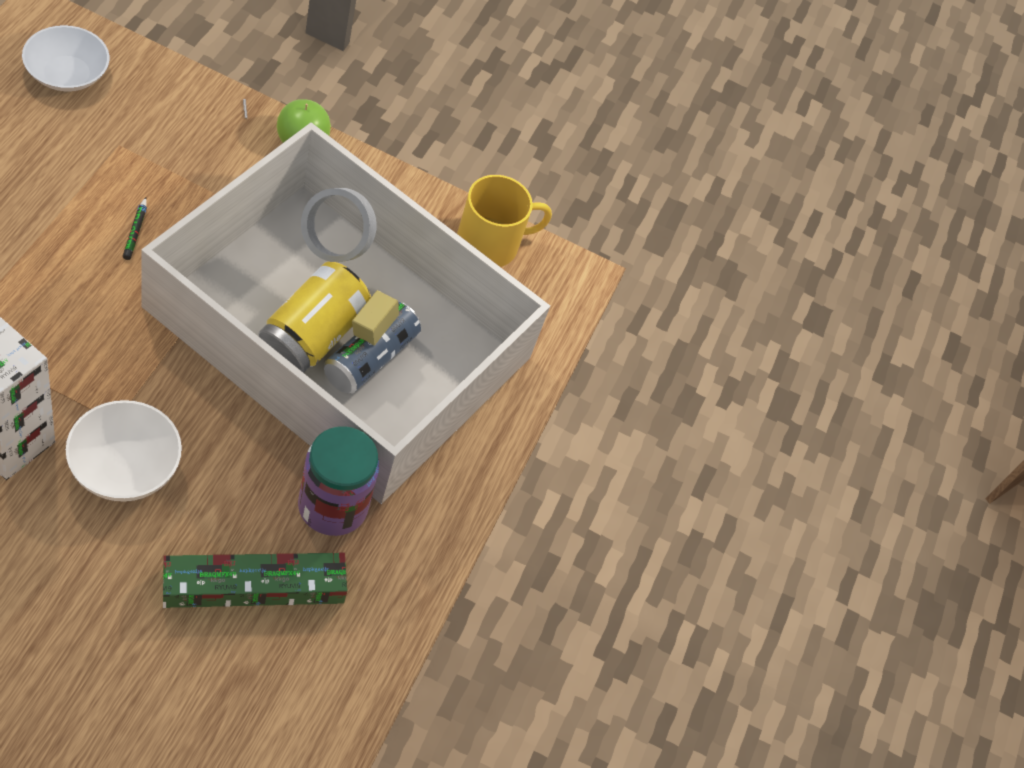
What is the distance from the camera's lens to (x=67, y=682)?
1.627 metres

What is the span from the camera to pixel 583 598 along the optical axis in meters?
2.797

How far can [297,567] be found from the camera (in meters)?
1.714

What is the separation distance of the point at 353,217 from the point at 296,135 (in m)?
0.140

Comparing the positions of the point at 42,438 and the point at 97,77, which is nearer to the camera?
the point at 42,438

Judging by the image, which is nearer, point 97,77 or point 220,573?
point 220,573

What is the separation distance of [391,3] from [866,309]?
51.13 inches

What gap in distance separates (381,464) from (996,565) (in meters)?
1.718

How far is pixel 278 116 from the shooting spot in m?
2.054

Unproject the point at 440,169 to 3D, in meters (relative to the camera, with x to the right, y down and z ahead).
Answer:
(-0.155, -0.466, 3.277)

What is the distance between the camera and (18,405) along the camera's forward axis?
164.0cm

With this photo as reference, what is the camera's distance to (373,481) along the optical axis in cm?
171.2

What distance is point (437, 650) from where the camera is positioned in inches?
105.64

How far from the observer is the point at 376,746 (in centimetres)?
165.9

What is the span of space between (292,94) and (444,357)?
1.537 m

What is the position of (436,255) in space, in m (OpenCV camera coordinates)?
(-0.098, -0.166, 1.949)

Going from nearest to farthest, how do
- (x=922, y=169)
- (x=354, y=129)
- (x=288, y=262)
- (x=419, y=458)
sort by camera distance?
(x=419, y=458)
(x=288, y=262)
(x=354, y=129)
(x=922, y=169)

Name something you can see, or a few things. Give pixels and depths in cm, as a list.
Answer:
- mug [499,208]: 206.4 cm
- jar [338,481]: 168.1 cm
